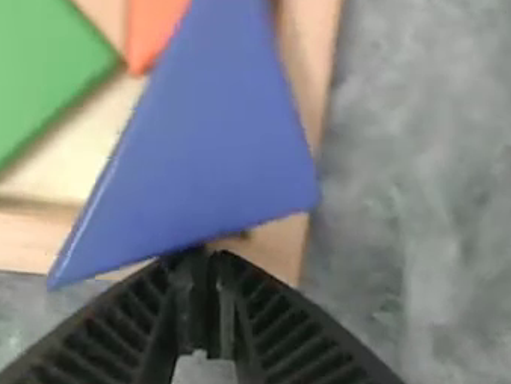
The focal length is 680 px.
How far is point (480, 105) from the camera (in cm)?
13.5
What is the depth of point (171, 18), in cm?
11.6
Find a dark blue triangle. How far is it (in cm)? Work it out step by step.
Location: (212, 162)
Opposite edges: (140, 103), (317, 195)
Size in the image = sqrt((317 - 140)^2 + (195 - 103)^2) = 199 px
Physical size: about 3.3 cm
Depth = focal length * physical size / size in the image = 680 * 3.3 / 199 = 11.3 cm
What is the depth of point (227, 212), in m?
0.114
